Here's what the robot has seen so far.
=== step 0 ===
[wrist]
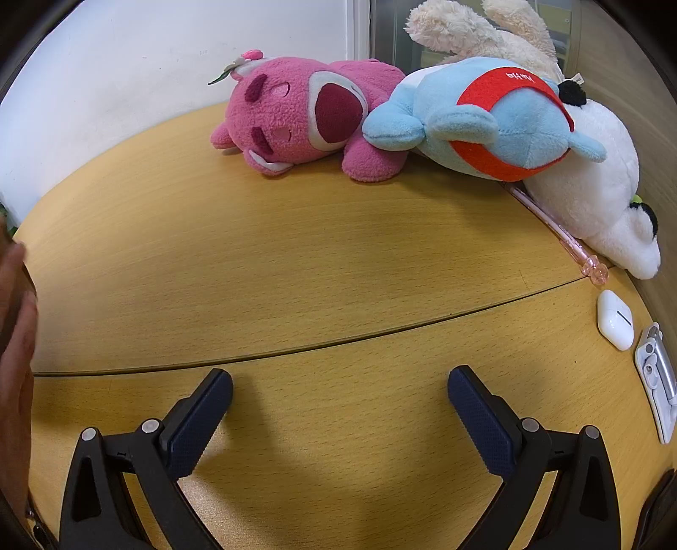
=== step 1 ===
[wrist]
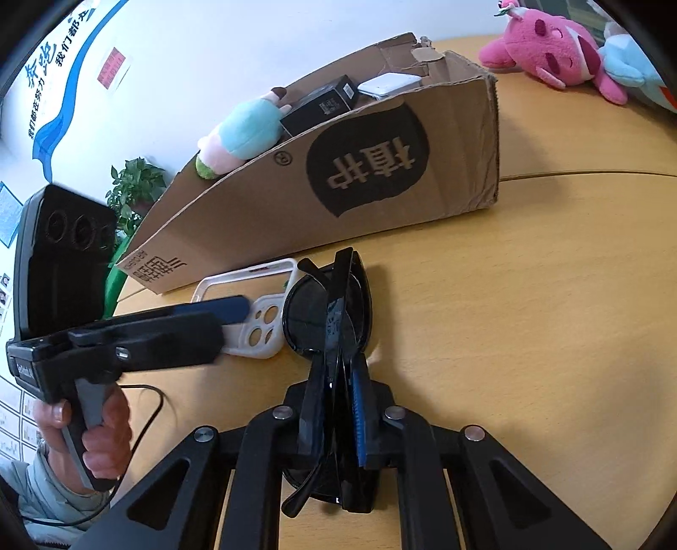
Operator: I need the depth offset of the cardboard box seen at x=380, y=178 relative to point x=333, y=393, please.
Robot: About 2.5 cm
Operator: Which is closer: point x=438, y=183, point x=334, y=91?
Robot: Point x=438, y=183
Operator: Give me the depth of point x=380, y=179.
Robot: About 12.5 cm
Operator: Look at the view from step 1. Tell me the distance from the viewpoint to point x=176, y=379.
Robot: About 21.4 cm
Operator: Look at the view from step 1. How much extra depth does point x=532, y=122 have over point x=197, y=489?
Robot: About 10.7 cm
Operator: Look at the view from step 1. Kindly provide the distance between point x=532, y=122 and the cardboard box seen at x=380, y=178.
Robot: About 18.7 cm
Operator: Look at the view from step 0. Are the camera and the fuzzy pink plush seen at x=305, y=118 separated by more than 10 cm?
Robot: Yes
